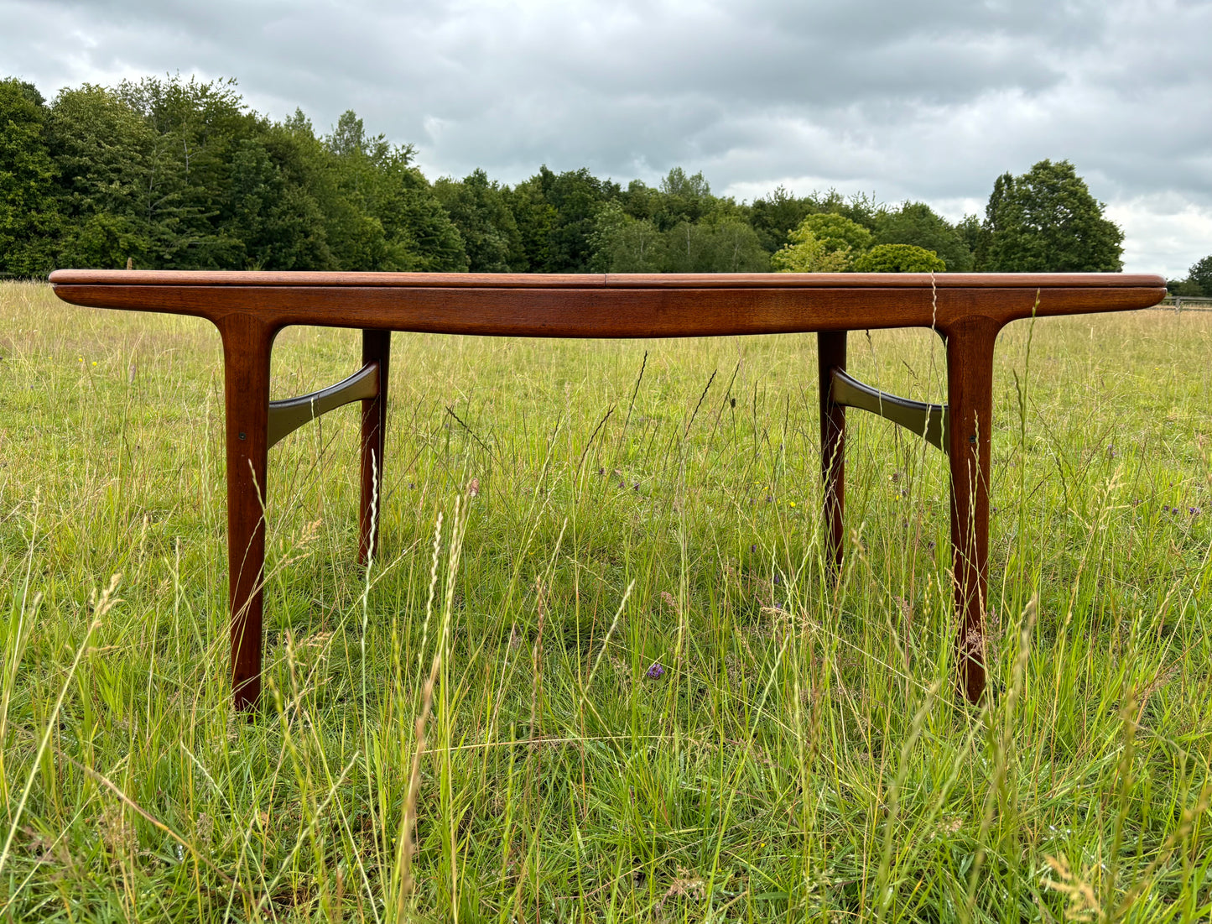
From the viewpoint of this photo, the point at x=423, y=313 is 1.41 m away.
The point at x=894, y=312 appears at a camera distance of 1.47 m.
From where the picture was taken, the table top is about 1.39 m away.
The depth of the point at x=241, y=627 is 1.50 m.
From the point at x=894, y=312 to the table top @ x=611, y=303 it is 0.47 m.
